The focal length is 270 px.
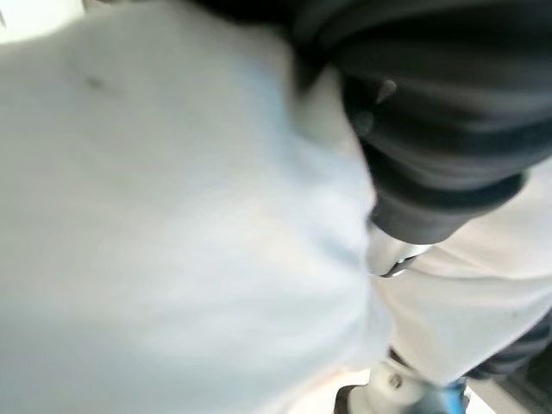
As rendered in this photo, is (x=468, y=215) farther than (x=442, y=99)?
Yes

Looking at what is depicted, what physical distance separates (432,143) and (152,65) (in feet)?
0.244

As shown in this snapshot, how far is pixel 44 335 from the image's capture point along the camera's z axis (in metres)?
0.061

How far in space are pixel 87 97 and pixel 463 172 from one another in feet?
0.314

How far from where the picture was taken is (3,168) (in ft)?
0.212

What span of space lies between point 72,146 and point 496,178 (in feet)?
0.350

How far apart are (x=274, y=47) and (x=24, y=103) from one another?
6.4 cm

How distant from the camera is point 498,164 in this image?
0.062 metres

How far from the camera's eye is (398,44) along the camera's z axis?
0.049 m

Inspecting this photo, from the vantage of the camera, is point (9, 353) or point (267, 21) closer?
point (9, 353)

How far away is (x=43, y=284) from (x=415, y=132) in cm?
9.6

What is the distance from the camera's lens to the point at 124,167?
0.081m

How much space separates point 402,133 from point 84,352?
12.7 cm

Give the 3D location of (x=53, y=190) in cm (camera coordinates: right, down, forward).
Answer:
(-6.3, -0.9, 7.4)

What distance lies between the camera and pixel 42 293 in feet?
0.215

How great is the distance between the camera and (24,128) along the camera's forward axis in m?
0.067

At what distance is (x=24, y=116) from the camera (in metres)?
0.067

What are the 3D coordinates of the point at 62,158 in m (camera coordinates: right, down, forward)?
(-0.056, -0.016, 0.069)

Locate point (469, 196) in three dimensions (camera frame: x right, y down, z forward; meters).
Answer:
(0.050, -0.007, 0.071)

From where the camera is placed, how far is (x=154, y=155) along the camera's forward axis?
7.5cm

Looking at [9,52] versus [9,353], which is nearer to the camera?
[9,353]
